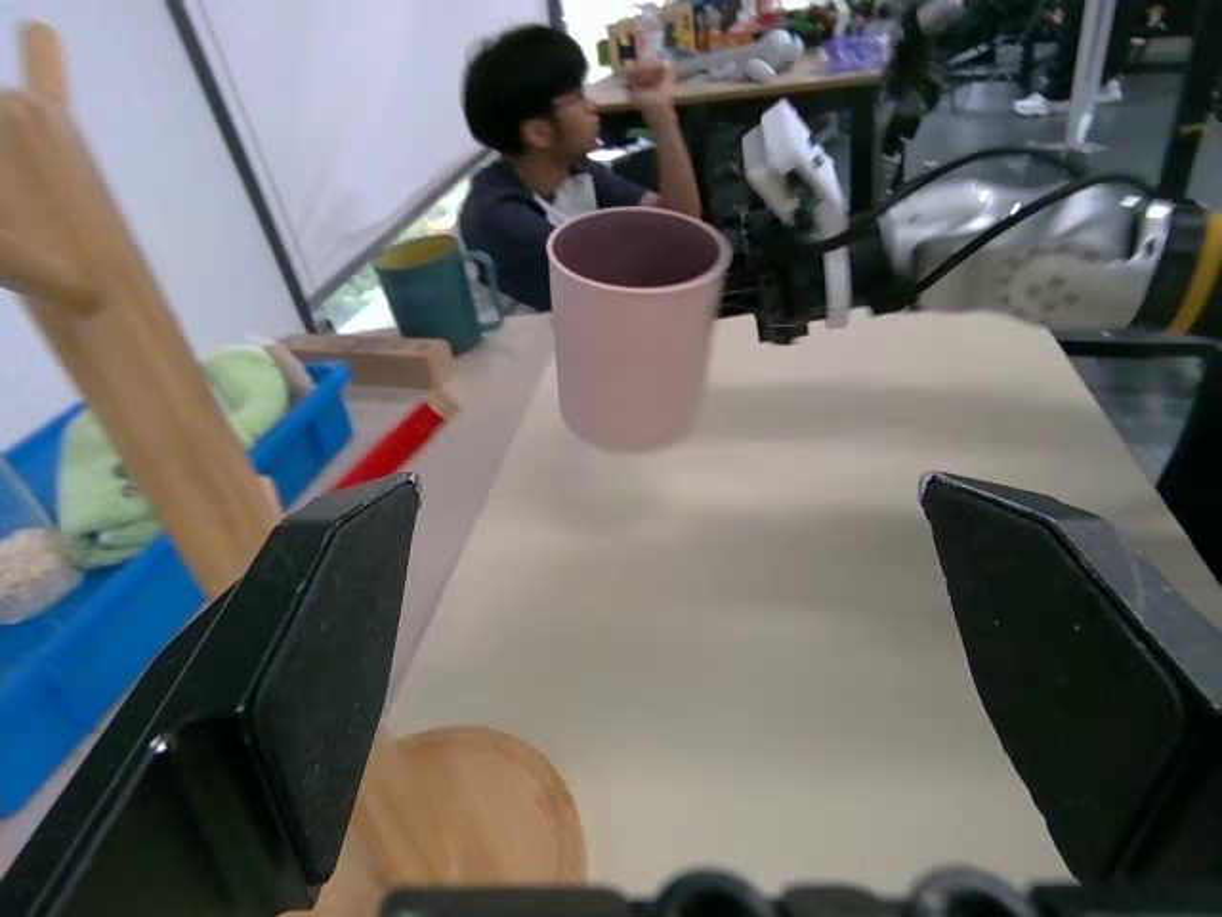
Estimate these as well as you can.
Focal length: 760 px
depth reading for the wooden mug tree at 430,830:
28.0 centimeters
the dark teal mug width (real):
10.5 centimeters
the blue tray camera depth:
38.6 centimeters
